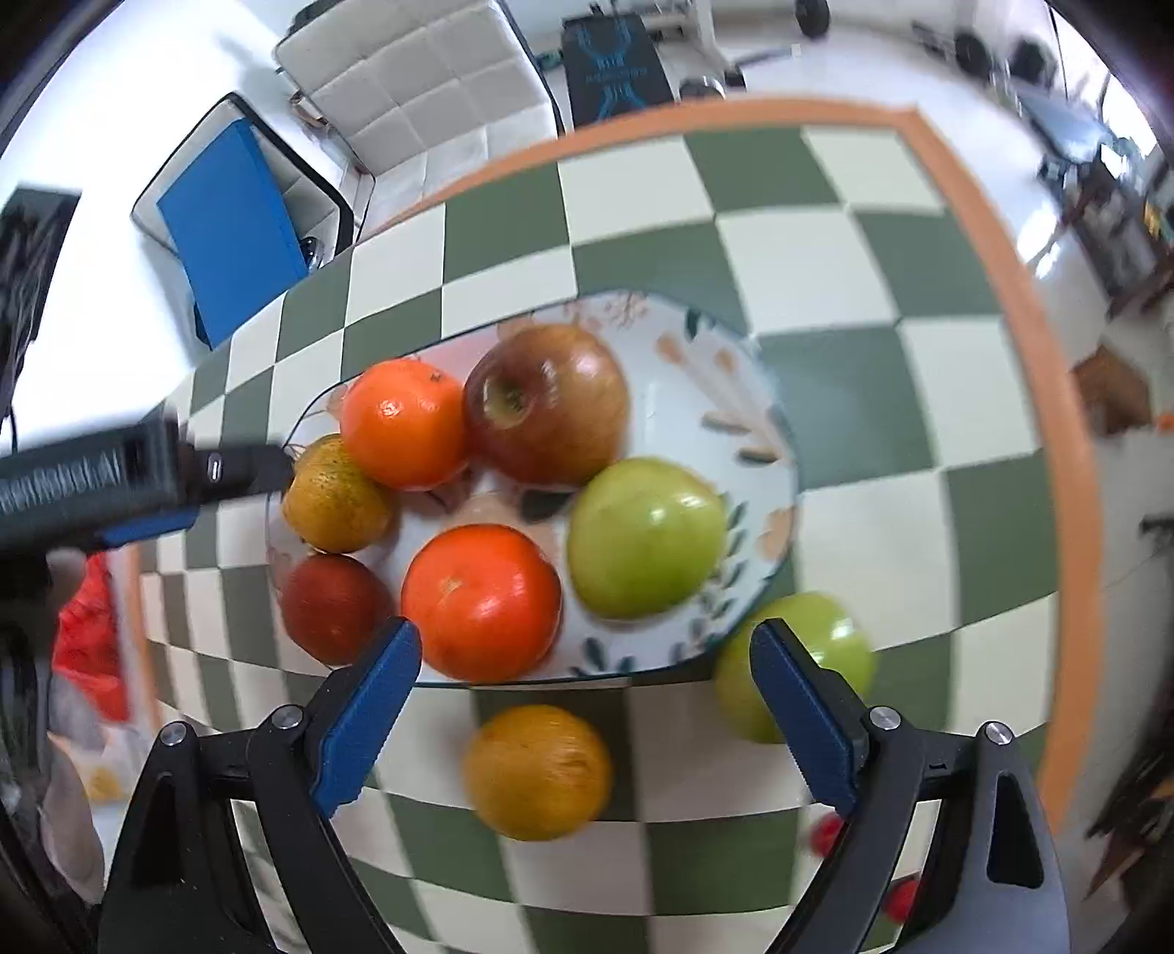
If the green apple near 836,638 were moved halfway toward the dark red apple near 551,404, would it then be right of the dark red apple near 551,404 in the camera's view?
yes
When adding a border on one side to centre the yellow-orange fruit near 334,500, which side is left without a border, right or left?
right
If the photo were a map with north at the top, would the dark red apple near 551,404 be north of the red fruit near 334,606?
yes
After an up-down flip of the picture, where would the yellow-orange fruit near 334,500 sit relative to the green apple near 836,638: right or left?
left
Measuring in pixels up from the bottom edge of the photo, is the green apple near 836,638 at a greater height than the dark red apple near 551,404?
no
